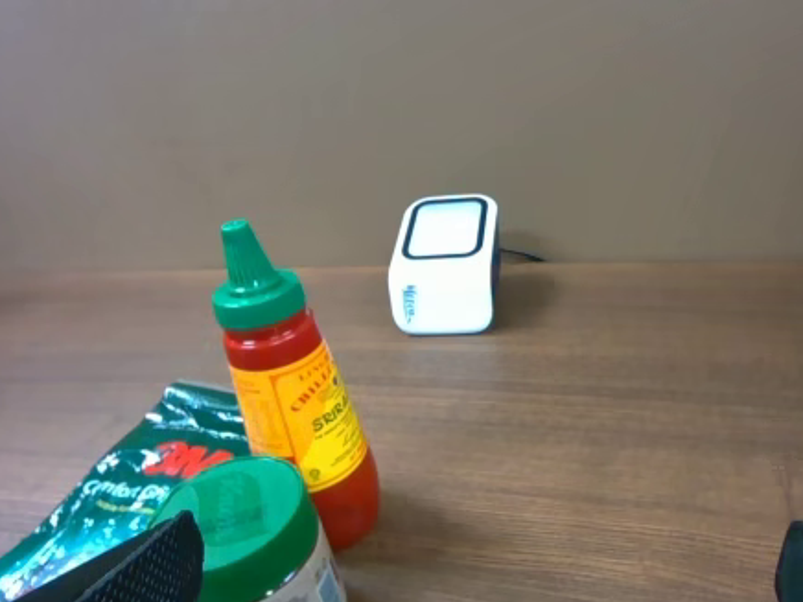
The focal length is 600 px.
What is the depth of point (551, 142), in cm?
57.5
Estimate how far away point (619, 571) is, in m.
0.299
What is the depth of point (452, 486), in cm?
36.4
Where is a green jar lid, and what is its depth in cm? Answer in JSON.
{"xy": [247, 499], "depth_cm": 23.7}
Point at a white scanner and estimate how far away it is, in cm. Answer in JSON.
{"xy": [444, 266], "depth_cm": 50.8}
